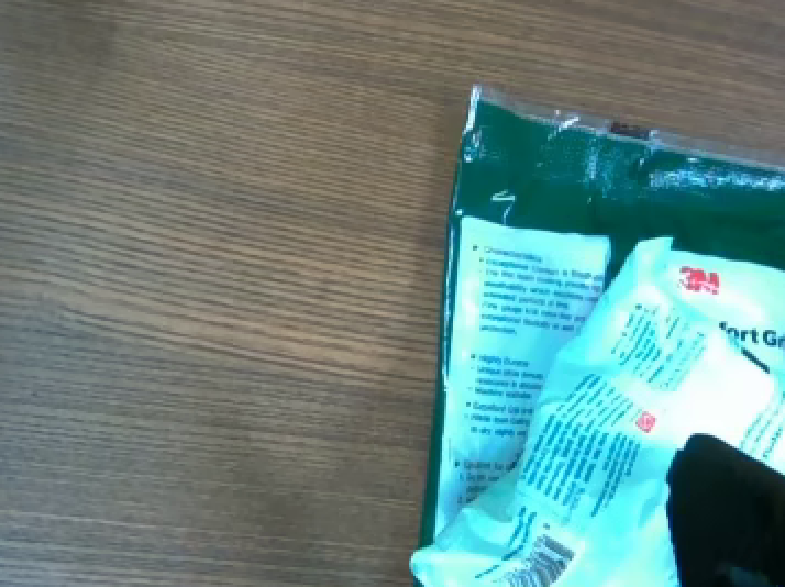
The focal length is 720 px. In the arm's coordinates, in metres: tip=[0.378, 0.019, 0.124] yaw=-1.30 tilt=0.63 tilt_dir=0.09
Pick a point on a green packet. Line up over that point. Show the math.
Green packet: at (579, 183)
Where the gripper would land: (246, 400)
Offset right in the picture ≈ 0.114 m
Offset up in the picture ≈ 0.075 m
Picture right, in the arm's axes = (cos(yaw), sin(yaw)) = (cos(-1.30), sin(-1.30)) = (0.267, -0.964)
Picture up, in the arm's axes = (-sin(yaw), cos(yaw)) = (0.964, 0.267)
Move = offset right × picture right + offset up × picture up = 0.114 × (0.267, -0.964) + 0.075 × (0.964, 0.267) = (0.103, -0.090) m
New position = tip + move = (0.378, 0.019) + (0.103, -0.090) = (0.481, -0.071) m
Length of the move = √(0.103² + (-0.090)²) = 0.137 m
Lined up before moving (within 0.02 m)? 0.137 ≥ 0.02, so no
